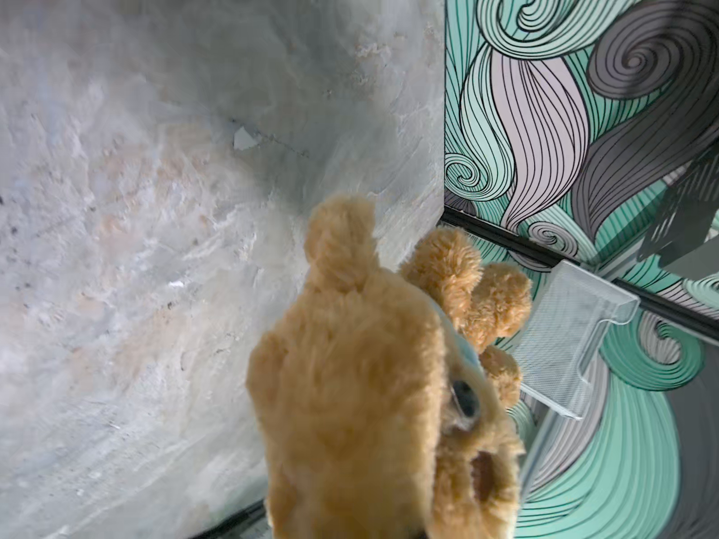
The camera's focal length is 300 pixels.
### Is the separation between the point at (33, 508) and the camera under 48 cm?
Yes.

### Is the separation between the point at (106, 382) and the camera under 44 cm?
Yes.

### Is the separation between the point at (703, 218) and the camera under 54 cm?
Yes.

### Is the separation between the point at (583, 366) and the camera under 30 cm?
No.

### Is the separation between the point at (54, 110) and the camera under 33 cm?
Yes.

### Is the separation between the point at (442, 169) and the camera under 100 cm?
Yes.

